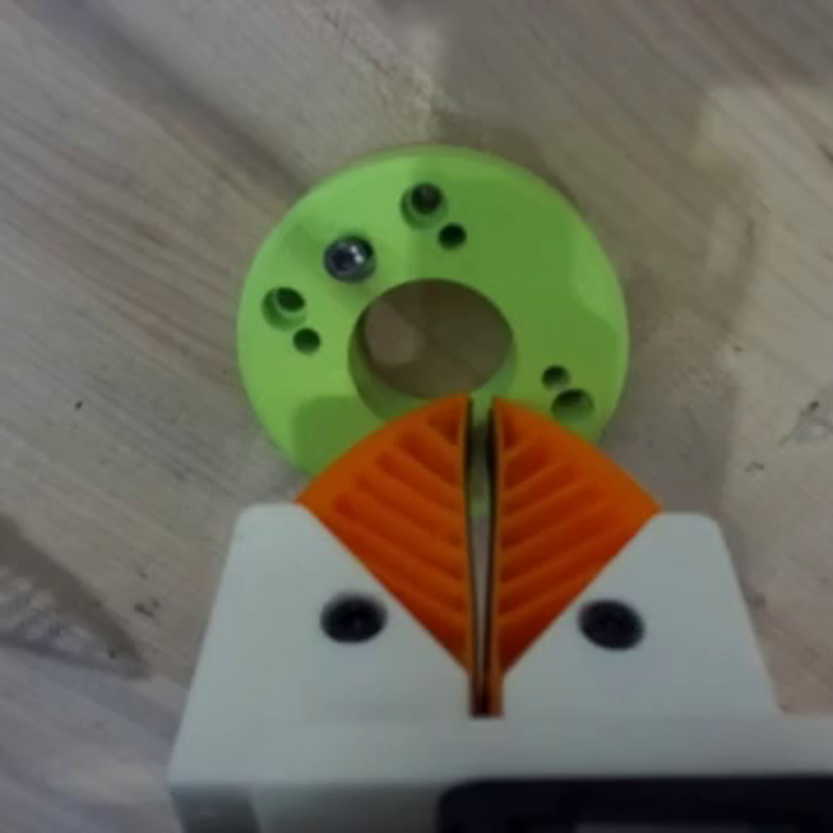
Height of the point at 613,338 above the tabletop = 39mm
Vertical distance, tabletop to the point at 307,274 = 40mm
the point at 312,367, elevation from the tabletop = 39mm
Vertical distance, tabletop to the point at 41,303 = 0mm
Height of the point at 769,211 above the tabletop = 0mm
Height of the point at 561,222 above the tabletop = 40mm
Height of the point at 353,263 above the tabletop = 41mm
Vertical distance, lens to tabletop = 197mm
